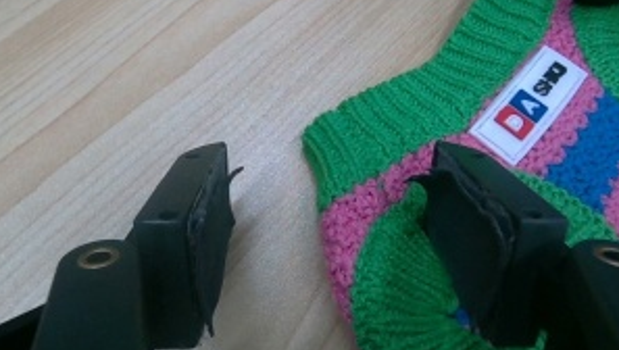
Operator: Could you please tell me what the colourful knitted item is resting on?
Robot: The colourful knitted item is resting on a light wood-grain surface.
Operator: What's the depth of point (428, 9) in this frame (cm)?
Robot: 14.5 cm.
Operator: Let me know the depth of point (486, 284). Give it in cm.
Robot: 7.5 cm.
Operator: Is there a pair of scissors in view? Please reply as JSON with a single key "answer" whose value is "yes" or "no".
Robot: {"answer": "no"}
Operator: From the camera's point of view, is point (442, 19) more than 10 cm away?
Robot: Yes.
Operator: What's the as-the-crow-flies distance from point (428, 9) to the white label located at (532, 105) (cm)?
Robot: 4.7 cm.
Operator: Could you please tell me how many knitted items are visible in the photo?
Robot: There is one knitted item visible.
